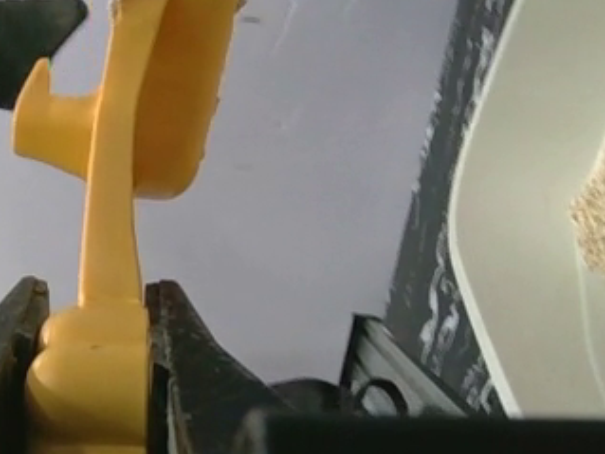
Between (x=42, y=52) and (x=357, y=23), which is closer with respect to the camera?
(x=42, y=52)

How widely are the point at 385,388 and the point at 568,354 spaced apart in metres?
0.380

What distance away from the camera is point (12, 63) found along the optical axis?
1.407ft

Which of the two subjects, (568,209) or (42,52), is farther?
(568,209)

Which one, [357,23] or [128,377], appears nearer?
[128,377]

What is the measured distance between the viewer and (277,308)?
2.799 feet

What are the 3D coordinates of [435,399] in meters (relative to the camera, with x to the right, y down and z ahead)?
(0.095, 0.128, 0.647)

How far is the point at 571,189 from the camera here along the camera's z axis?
0.465 metres

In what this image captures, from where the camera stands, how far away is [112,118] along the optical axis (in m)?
0.168

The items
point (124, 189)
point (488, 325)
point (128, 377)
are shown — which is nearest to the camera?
point (128, 377)

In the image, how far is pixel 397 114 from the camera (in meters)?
0.848

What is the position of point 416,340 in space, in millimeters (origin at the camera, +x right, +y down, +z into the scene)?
(89, 93, 711)

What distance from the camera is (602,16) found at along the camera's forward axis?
436 millimetres

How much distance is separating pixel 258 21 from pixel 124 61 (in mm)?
651

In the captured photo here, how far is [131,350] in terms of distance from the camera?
105 millimetres

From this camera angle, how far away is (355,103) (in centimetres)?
83.8

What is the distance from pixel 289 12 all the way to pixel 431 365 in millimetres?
365

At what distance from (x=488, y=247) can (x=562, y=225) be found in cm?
4.3

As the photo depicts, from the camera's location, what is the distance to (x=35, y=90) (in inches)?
7.23

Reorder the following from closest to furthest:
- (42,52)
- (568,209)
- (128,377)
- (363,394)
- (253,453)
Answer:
(253,453), (128,377), (42,52), (568,209), (363,394)

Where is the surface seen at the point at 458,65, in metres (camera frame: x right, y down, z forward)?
(0.131, -0.141, 0.752)

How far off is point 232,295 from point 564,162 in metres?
0.444

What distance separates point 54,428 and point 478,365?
20.18 inches
